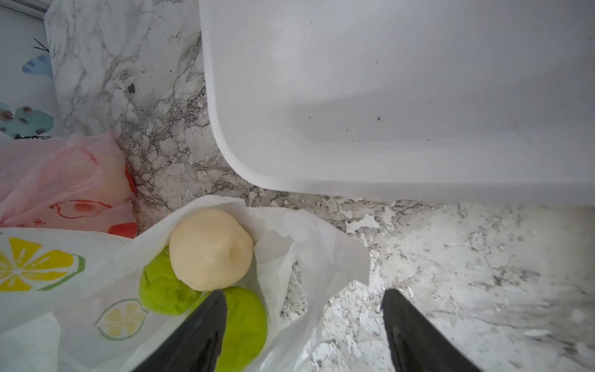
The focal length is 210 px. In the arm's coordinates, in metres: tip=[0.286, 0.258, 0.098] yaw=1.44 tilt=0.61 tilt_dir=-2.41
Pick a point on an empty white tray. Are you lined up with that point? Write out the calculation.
Empty white tray: at (386, 96)
Spot straight below the gripper: (351, 240)
Error right in the image ≈ 0.024 m
Error up in the image ≈ 0.106 m
Image right, in the arm's axes = (cos(yaw), sin(yaw)) = (cos(1.44), sin(1.44)) = (0.130, 0.991)
Image up, in the arm's axes = (-sin(yaw), cos(yaw)) = (-0.991, 0.130)
Move = error right * image right + error up * image up = 0.024 * (0.130, 0.991) + 0.106 * (-0.991, 0.130) = (-0.102, 0.038) m
Target = tip + move = (0.286, 0.258) + (-0.102, 0.038) = (0.184, 0.296) m
Distance to move = sqrt((-0.102)^2 + 0.038^2) = 0.109 m
Lined up (within 0.02 m)? 0.109 >= 0.02, so no
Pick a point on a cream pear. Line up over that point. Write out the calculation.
Cream pear: at (210, 249)
Spot straight below the gripper: (351, 240)
Error right in the image ≈ -0.095 m
Error up in the image ≈ -0.003 m
Image right, in the arm's axes = (cos(yaw), sin(yaw)) = (cos(1.44), sin(1.44)) = (0.130, 0.991)
Image up, in the arm's axes = (-sin(yaw), cos(yaw)) = (-0.991, 0.130)
Move = error right * image right + error up * image up = -0.095 * (0.130, 0.991) + (-0.003) * (-0.991, 0.130) = (-0.009, -0.095) m
Target = tip + move = (0.286, 0.258) + (-0.009, -0.095) = (0.277, 0.163) m
Distance to move = sqrt((-0.009)^2 + (-0.095)^2) = 0.095 m
Lined up already (within 0.02 m)? 0.095 >= 0.02, so no
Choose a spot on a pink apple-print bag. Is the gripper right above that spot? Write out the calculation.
Pink apple-print bag: at (64, 181)
Spot straight below the gripper: (351, 240)
Error right in the image ≈ -0.325 m
Error up in the image ≈ 0.040 m
Image right, in the arm's axes = (cos(yaw), sin(yaw)) = (cos(1.44), sin(1.44)) = (0.130, 0.991)
Image up, in the arm's axes = (-sin(yaw), cos(yaw)) = (-0.991, 0.130)
Move = error right * image right + error up * image up = -0.325 * (0.130, 0.991) + 0.040 * (-0.991, 0.130) = (-0.082, -0.317) m
Target = tip + move = (0.286, 0.258) + (-0.082, -0.317) = (0.204, -0.059) m
Distance to move = sqrt((-0.082)^2 + (-0.317)^2) = 0.327 m
Lined up (within 0.02 m)? 0.327 >= 0.02, so no
